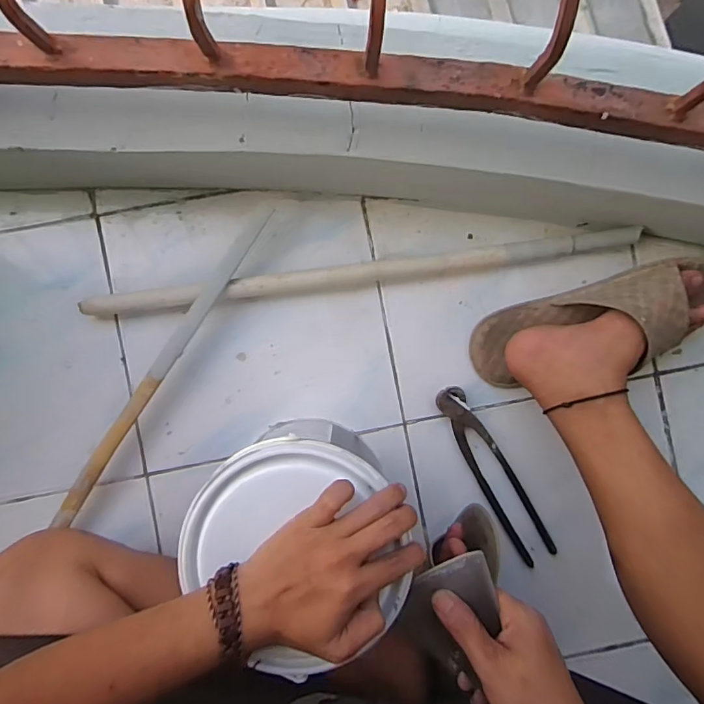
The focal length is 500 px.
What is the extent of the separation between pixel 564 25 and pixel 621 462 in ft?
1.215

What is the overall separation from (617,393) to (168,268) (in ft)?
1.624

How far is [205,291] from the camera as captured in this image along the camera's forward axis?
0.542 metres

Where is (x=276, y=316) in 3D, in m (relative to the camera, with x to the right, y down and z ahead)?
(-0.085, -0.040, 0.569)

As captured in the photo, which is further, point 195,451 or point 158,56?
point 195,451

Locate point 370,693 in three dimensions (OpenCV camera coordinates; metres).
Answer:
(0.020, 0.360, 0.529)

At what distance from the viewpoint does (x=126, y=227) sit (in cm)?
56.9

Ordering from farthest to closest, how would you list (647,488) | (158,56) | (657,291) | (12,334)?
(12,334), (657,291), (647,488), (158,56)

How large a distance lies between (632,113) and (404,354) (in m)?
0.313

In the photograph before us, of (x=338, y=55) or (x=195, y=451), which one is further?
(x=195, y=451)

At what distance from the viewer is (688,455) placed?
59.8 cm

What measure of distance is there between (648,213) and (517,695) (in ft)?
1.603

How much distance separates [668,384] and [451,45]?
1.464ft

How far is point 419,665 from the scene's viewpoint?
0.533m

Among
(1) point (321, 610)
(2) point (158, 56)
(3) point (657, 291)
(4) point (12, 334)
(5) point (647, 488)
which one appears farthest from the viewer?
(4) point (12, 334)

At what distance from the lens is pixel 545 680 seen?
0.347 m

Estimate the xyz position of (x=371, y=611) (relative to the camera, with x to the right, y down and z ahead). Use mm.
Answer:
(14, 182, 351)

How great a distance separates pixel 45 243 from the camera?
557 millimetres

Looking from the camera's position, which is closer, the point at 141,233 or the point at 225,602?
the point at 225,602

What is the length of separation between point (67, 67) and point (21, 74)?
4.0cm

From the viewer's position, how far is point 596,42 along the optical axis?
1.573 ft

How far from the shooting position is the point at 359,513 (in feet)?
1.182

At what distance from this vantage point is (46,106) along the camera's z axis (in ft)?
1.526
